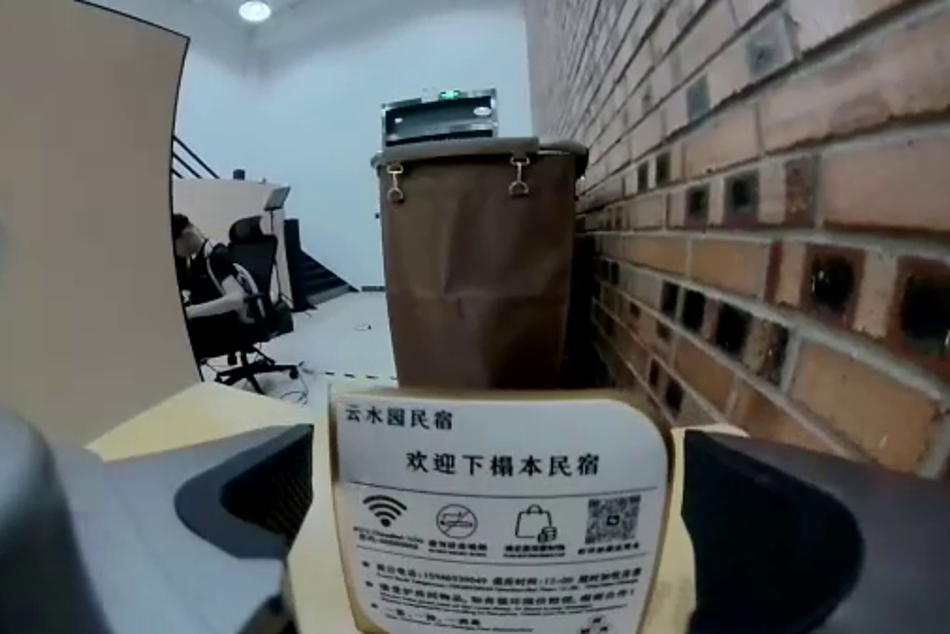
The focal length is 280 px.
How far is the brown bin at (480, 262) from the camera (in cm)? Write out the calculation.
True span ≈ 36.2 cm
Opposite edges: (384, 264), (570, 264)
Apparent span = 570 - 384 = 186 px
Depth = focal length · true span / apparent span = 280 · 36.2 / 186 = 54.5 cm
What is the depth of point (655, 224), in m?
0.390
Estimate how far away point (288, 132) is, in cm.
373.0
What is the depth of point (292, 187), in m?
3.958
